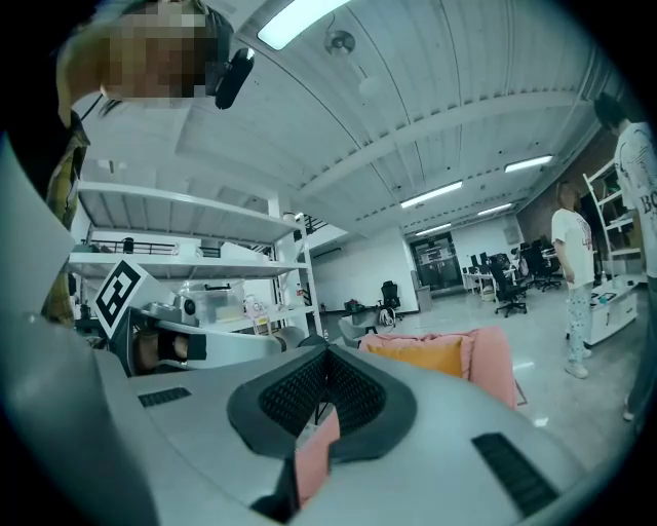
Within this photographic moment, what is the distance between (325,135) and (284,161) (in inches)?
26.04

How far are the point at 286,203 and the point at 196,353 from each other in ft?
7.715

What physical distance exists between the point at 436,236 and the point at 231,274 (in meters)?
6.105

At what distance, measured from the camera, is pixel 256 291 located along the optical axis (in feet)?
13.396

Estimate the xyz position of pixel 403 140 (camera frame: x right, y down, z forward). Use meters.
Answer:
(0.928, -1.560, 1.479)

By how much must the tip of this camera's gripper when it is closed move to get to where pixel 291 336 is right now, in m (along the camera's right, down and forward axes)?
(-0.353, 0.616, 1.305)

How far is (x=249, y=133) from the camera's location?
50.84 inches

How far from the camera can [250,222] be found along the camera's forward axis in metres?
1.288

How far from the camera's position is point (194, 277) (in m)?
1.105

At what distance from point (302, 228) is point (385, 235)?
3.777m

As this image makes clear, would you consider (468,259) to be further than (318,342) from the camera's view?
Yes

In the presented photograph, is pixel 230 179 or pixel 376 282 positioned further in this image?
pixel 376 282

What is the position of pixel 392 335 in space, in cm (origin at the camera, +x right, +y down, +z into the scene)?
(32.5, 34.3, 71.5)

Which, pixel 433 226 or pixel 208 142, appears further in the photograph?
pixel 433 226

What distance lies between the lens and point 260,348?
10.8 cm

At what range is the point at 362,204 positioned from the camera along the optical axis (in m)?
3.378

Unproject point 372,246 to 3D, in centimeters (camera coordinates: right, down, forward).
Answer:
(141.0, -68.4, 485.9)

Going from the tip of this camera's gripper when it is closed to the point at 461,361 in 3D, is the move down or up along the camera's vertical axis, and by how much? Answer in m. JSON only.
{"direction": "down", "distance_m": 0.298}

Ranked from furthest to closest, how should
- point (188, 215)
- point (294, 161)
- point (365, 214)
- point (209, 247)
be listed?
point (209, 247) > point (365, 214) > point (294, 161) > point (188, 215)

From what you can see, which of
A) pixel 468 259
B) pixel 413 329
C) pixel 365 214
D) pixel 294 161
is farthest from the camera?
pixel 468 259

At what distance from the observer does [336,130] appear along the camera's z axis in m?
1.496

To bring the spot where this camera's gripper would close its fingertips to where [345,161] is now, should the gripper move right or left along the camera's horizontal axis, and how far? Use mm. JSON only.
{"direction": "right", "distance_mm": 248}

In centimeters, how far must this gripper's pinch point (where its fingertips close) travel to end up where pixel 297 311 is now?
128.3

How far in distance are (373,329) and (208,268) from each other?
1.778 m

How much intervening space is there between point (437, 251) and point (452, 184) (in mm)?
3354

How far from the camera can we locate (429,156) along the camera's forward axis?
1.949 meters

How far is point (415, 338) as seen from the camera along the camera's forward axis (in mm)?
618
